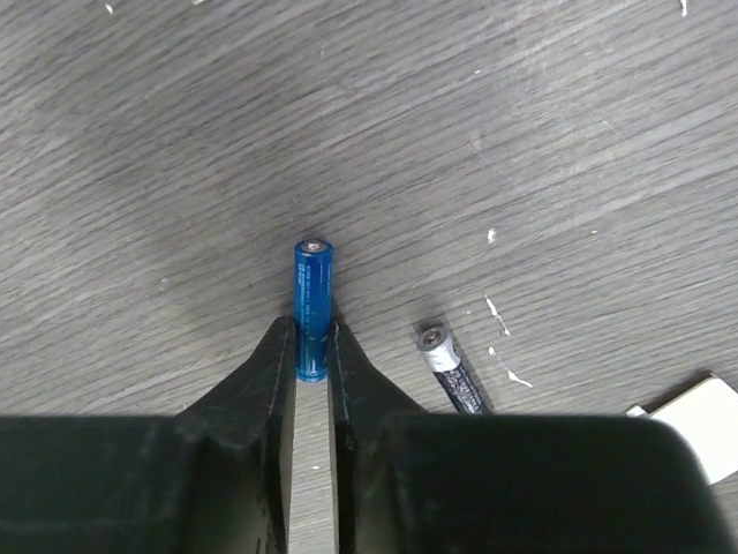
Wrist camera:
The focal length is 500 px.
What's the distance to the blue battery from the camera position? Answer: 0.132 meters
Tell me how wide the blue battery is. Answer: 0.010 meters
